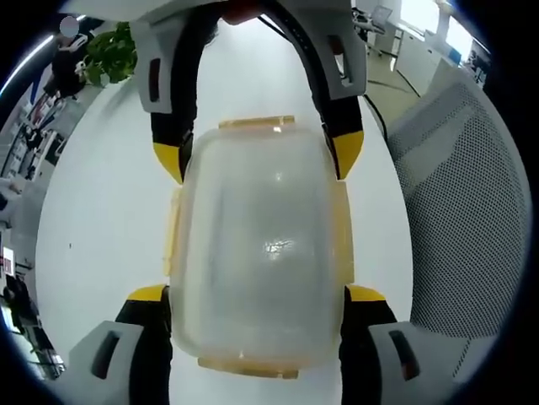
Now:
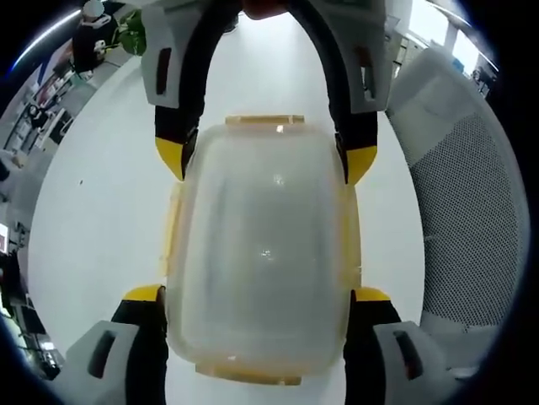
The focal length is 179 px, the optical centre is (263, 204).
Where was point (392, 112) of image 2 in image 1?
[399, 154]
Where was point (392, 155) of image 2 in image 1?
[392, 236]
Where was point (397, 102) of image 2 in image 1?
[408, 141]
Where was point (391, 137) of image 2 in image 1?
[396, 204]
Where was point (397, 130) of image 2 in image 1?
[405, 180]
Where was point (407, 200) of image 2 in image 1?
[398, 295]
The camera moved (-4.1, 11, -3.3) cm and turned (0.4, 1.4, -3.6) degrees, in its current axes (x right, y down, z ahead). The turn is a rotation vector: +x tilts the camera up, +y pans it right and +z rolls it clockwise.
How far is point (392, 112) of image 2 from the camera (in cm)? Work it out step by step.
In image 1: (399, 154)
Lens distortion: too large to triangulate
Depth ≈ 23.3 cm
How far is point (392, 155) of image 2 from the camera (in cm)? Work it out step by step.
In image 1: (392, 236)
Lens distortion: too large to triangulate
Depth ≈ 19.0 cm
